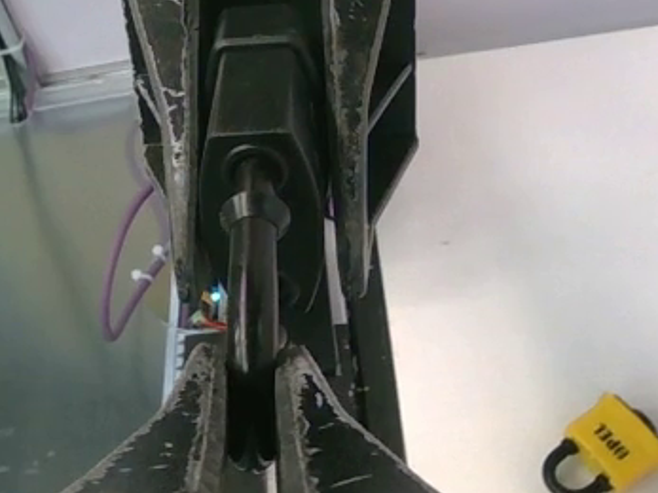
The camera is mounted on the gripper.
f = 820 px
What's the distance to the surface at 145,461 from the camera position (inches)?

~3.5in.

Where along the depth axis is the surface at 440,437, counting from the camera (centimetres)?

~50.4cm.

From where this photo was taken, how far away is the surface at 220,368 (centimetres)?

~12.6cm.

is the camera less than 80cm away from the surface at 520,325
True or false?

True.

